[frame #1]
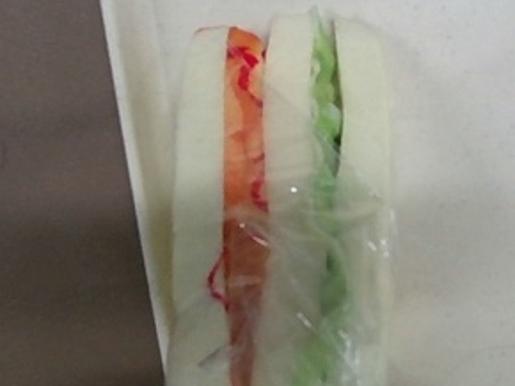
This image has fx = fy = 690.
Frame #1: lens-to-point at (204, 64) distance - 16.9cm
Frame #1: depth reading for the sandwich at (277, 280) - 12.7cm
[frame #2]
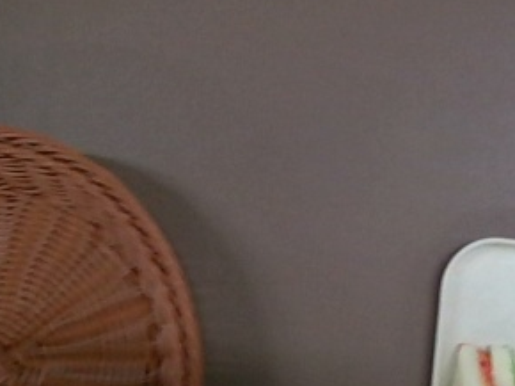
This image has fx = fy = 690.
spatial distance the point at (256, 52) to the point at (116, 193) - 13.2cm
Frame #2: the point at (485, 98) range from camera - 43.7cm
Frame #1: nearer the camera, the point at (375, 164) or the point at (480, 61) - The point at (375, 164)
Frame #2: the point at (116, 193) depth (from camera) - 42.3cm
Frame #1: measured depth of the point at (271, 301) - 12.5cm
